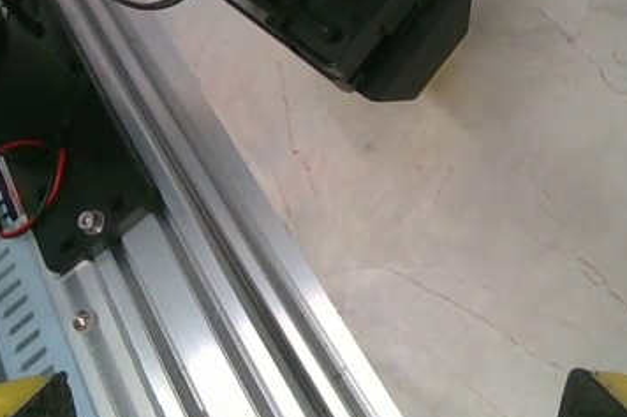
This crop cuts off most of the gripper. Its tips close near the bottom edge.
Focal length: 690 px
[INFO] the aluminium rail at [226, 305] left or right of hand: Left
